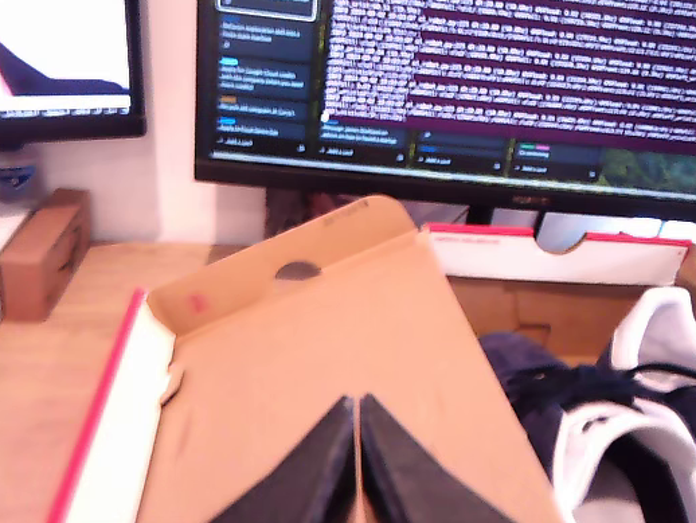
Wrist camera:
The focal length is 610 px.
Q: what is distance between the small cardboard box near column 45, row 254 and the spot at pixel column 336, row 156
A: 23.5 centimeters
